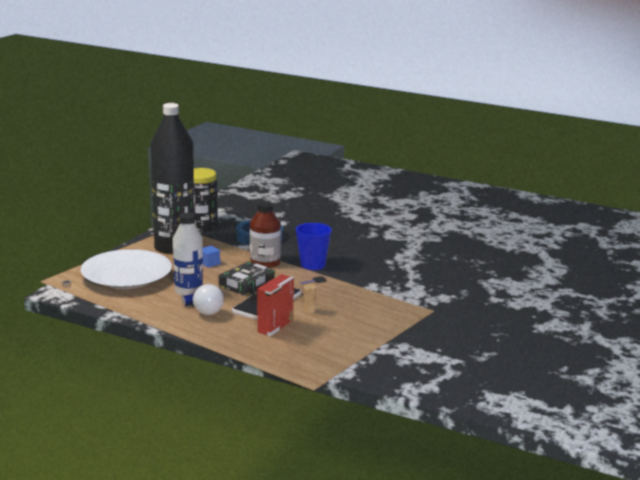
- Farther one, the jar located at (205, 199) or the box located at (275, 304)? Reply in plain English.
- The jar is further away.
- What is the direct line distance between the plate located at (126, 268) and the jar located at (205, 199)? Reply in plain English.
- Somewhere around 0.27 meters.
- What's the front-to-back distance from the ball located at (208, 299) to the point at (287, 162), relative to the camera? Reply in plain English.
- About 0.88 meters further away.
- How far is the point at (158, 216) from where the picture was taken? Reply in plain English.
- Roughly 2.29 meters from the viewpoint.
